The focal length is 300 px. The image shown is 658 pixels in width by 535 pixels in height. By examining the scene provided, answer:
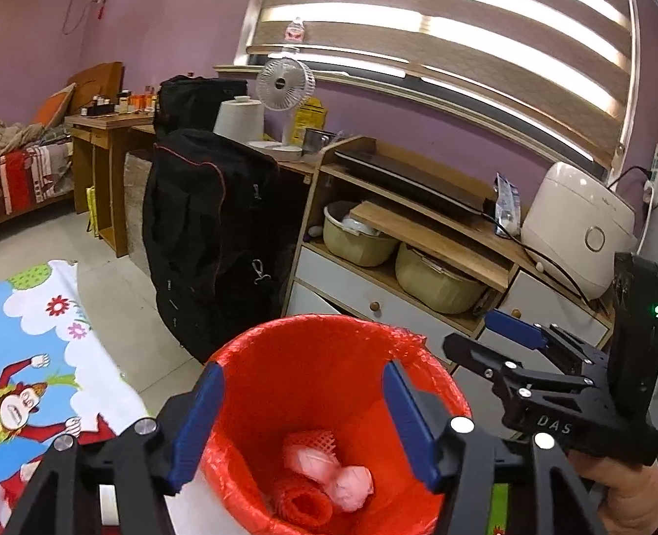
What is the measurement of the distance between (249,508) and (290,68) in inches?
34.52

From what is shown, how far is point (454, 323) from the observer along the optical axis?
642 mm

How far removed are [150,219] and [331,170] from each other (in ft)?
1.86

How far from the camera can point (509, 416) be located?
4.67 inches

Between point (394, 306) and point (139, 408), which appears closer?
point (139, 408)

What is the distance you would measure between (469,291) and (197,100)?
36.62 inches

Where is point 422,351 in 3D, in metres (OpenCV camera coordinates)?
(0.109, 0.095, 0.327)

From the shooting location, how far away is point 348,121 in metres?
0.92

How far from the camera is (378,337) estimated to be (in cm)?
34.4

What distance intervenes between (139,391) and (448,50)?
149.4 centimetres

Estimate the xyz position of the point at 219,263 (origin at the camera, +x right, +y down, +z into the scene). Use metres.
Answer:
(-0.274, -0.014, 0.726)

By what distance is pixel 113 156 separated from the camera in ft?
3.44

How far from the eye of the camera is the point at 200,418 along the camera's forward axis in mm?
80

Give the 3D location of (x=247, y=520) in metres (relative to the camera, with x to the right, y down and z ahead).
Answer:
(-0.050, 0.162, 0.139)

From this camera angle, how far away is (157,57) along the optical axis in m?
1.24

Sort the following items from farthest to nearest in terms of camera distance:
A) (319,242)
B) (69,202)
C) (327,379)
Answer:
(69,202), (319,242), (327,379)

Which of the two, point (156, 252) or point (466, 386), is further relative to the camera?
point (156, 252)

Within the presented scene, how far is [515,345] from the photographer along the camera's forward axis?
0.56 metres

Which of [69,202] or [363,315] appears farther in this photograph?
[69,202]

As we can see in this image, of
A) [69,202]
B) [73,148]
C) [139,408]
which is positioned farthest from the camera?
[69,202]

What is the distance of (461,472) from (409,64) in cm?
105.7

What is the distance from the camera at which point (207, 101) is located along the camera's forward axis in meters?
0.80

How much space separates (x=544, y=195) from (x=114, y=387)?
2.553ft
